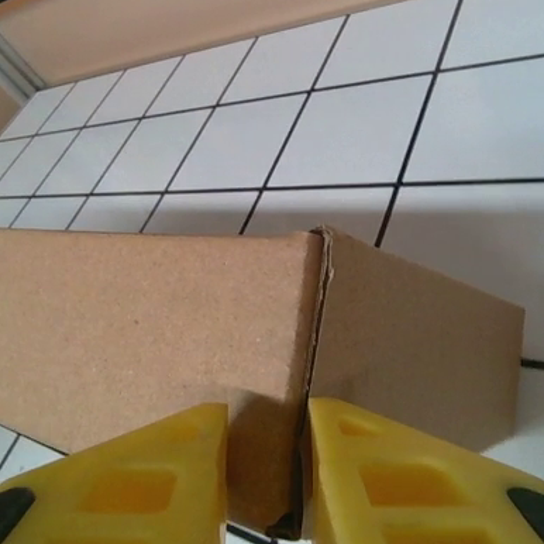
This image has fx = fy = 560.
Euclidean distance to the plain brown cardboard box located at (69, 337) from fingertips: 5.7 centimetres
